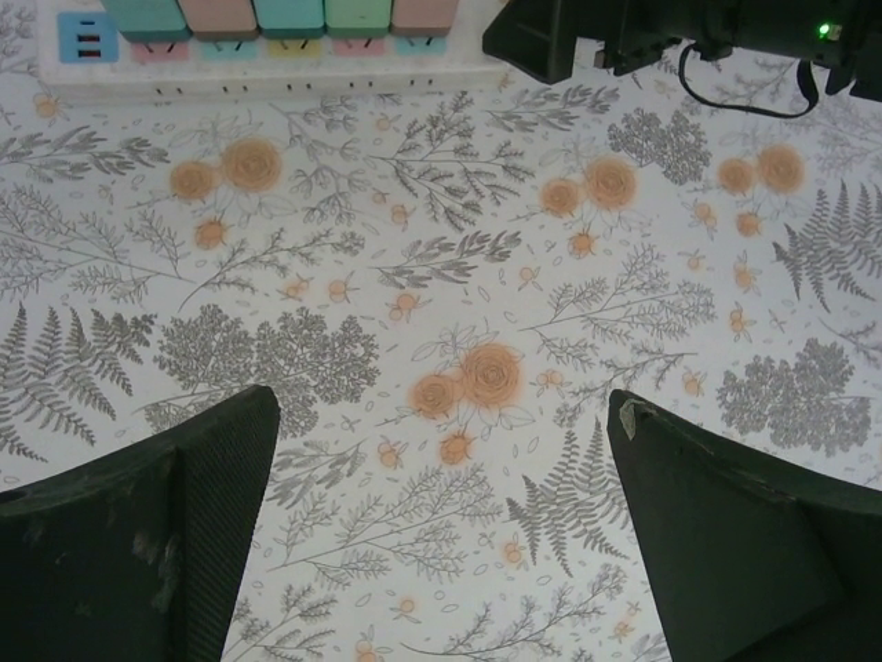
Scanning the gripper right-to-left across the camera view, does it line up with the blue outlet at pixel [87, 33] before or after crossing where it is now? after
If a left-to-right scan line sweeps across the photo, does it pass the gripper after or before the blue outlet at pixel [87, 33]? after
